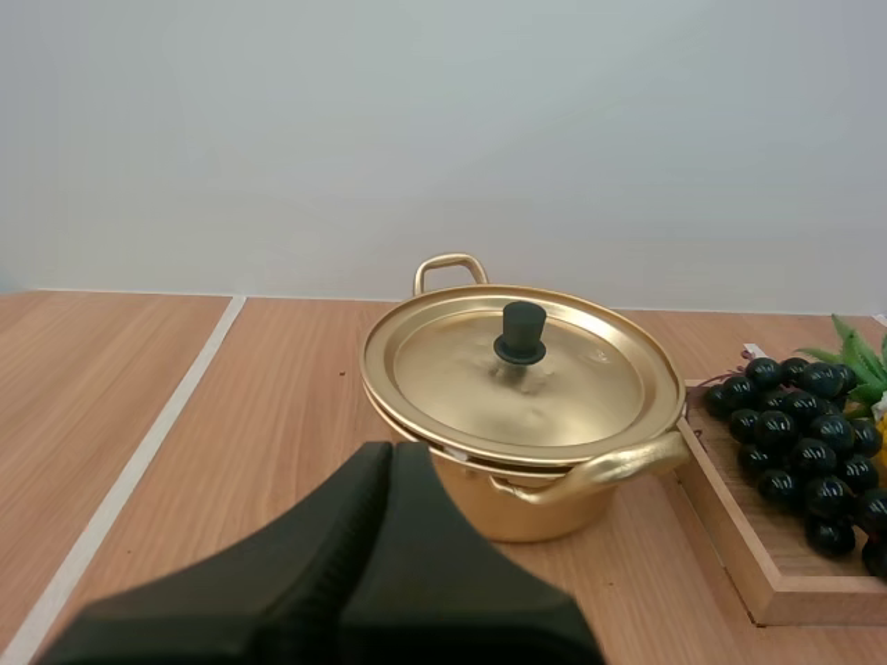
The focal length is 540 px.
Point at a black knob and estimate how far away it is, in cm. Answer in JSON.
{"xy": [519, 345], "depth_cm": 28.0}
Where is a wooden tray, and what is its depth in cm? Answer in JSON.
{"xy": [786, 585], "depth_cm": 23.6}
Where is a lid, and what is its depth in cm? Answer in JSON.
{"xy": [519, 374], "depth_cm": 27.4}
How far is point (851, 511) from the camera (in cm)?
25.2
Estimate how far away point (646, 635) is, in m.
0.24
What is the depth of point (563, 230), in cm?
47.1
